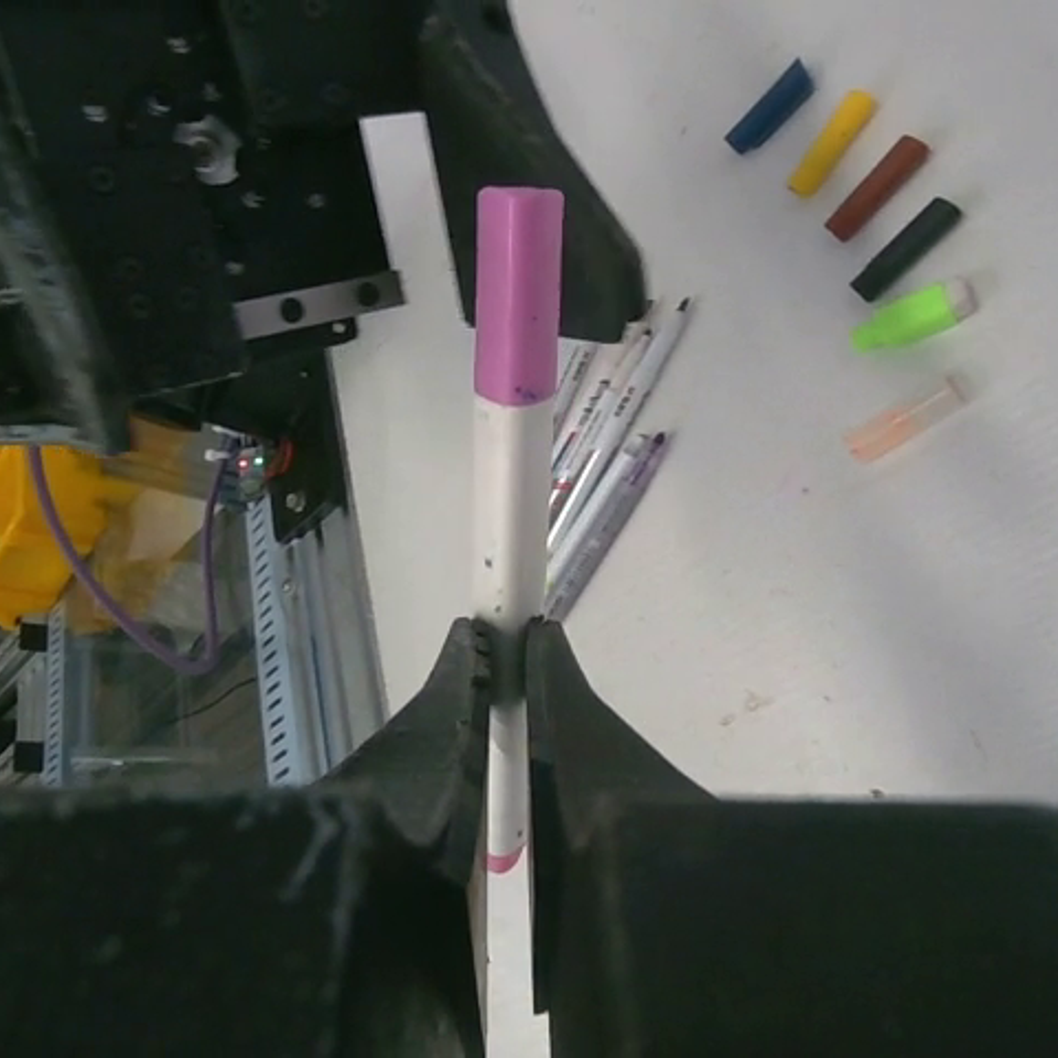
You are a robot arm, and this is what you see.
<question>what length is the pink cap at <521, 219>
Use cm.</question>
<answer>~3.0 centimetres</answer>
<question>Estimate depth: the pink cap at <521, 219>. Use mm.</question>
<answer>~117 millimetres</answer>
